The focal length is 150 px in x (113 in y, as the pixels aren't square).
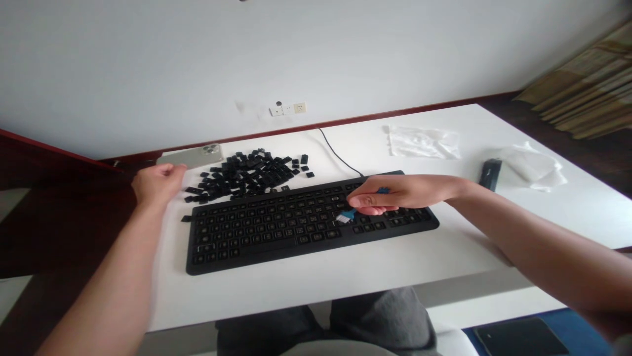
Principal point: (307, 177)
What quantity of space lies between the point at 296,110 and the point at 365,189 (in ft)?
3.724

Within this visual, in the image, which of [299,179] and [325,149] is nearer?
[299,179]

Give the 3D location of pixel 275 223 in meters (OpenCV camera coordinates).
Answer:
(-0.058, 0.110, 0.274)

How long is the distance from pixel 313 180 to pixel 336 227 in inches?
4.92

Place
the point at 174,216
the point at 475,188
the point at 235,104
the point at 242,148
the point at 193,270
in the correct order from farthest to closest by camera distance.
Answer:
the point at 235,104 → the point at 242,148 → the point at 174,216 → the point at 193,270 → the point at 475,188

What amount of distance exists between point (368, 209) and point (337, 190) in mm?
91

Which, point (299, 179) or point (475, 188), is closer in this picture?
point (475, 188)

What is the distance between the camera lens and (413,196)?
0.616 feet

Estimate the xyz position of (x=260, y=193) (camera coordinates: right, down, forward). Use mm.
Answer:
(-98, 45, 319)

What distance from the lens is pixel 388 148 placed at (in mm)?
366

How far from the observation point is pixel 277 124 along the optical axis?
3.807 feet

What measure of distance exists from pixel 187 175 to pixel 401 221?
467 millimetres

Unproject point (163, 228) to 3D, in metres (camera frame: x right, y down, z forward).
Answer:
(-0.282, 0.133, 0.299)

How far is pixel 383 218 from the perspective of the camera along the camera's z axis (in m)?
0.267

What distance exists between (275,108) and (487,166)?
3.823 ft

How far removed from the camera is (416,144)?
364 mm

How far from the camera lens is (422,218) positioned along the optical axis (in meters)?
0.264

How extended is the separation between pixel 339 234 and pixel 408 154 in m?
0.281

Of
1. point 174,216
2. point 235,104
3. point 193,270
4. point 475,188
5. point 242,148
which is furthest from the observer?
point 235,104

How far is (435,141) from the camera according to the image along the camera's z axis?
36.5 centimetres

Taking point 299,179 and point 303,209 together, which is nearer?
point 303,209

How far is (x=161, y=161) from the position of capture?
386mm

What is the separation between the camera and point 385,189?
0.662 feet
